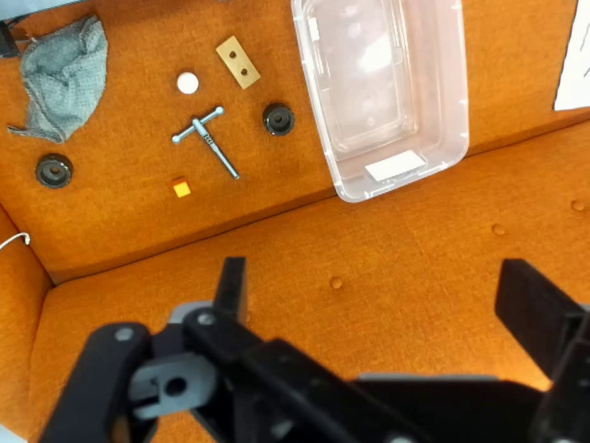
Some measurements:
Someone directly in front of the camera, looking back at it, wants to face the white ball. Should they turn right or left? Answer in JSON.
Answer: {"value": "right"}
If the white ball were pushed a little toward the right edge of the frame, would it get farther from the centre? Answer in JSON.
Answer: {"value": "no"}
